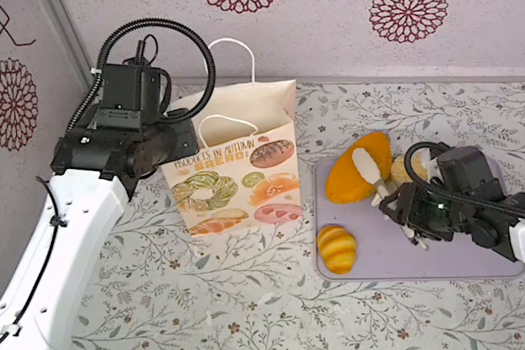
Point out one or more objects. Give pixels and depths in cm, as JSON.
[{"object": "small striped croissant bun", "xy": [337, 245], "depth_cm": 92.9}]
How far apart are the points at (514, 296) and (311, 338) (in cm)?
35.8
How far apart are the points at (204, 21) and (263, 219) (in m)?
0.46
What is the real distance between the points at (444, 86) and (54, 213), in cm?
94.3
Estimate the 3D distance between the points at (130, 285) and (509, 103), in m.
0.88
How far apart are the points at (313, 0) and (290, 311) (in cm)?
62.7
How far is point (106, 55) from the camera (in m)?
0.59
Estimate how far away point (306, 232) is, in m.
0.99
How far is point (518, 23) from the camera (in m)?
1.17
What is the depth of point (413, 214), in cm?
79.5
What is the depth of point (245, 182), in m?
0.88
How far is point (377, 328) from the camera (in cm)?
87.8
